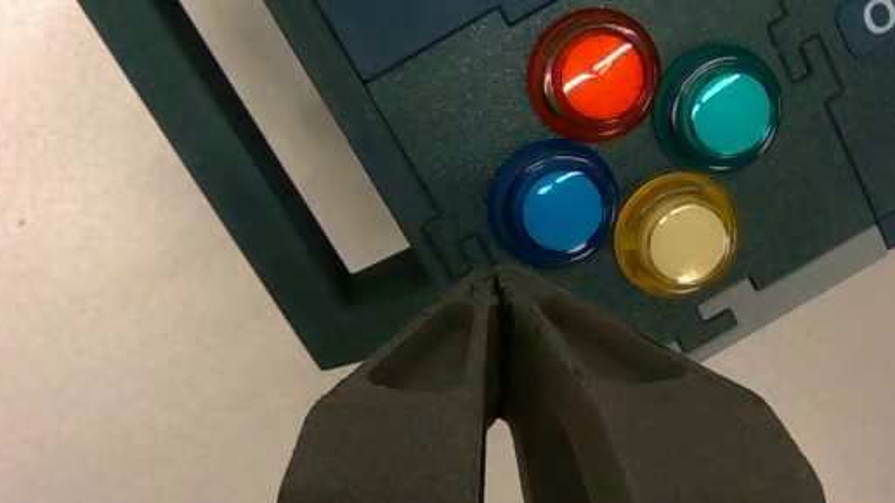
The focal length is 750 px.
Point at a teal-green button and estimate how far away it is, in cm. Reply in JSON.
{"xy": [729, 106], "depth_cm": 18.2}
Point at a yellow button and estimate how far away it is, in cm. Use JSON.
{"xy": [677, 219], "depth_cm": 18.8}
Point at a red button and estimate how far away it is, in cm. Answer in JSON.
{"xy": [595, 61], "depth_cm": 17.8}
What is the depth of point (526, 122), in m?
0.188
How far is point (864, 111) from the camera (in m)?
0.195
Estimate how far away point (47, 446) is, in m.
0.287
